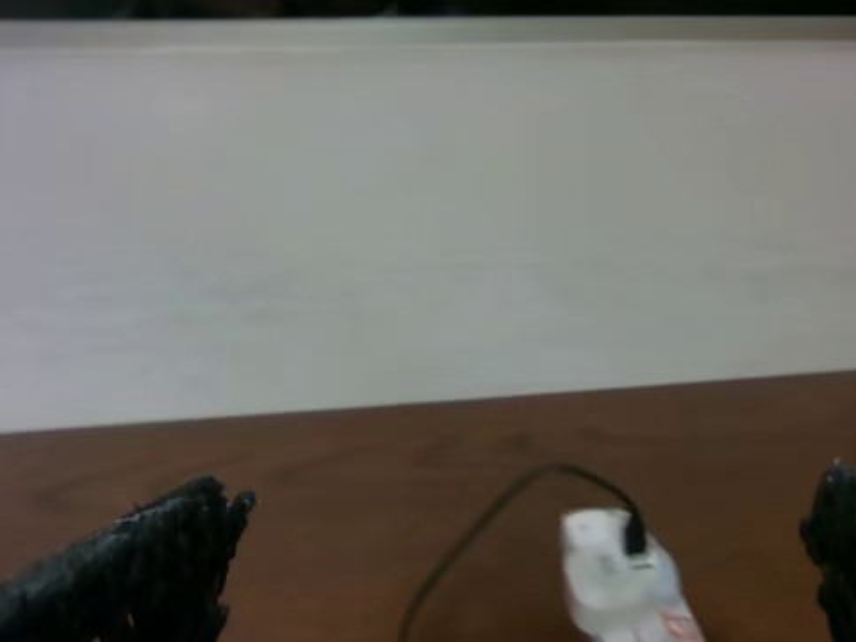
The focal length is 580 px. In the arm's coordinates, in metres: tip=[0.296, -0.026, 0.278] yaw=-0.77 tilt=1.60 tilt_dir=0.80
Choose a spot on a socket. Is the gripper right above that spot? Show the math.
Socket: at (619, 580)
Where the gripper would land: below the image
Offset right in the image ≈ 0.067 m
Offset up in the image ≈ 0.196 m
Image right, in the arm's axes = (cos(yaw), sin(yaw)) = (cos(-0.77), sin(-0.77)) = (0.718, -0.696)
Image up, in the arm's axes = (-sin(yaw), cos(yaw)) = (0.696, 0.718)
Move = offset right × image right + offset up × image up = 0.067 × (0.718, -0.696) + 0.196 × (0.696, 0.718) = (0.185, 0.094) m
New position = tip + move = (0.296, -0.026) + (0.185, 0.094) = (0.481, 0.068) m
Length of the move = √(0.185² + 0.094²) = 0.208 m
Lined up (within 0.02 m)? 0.208 ≥ 0.02, so no
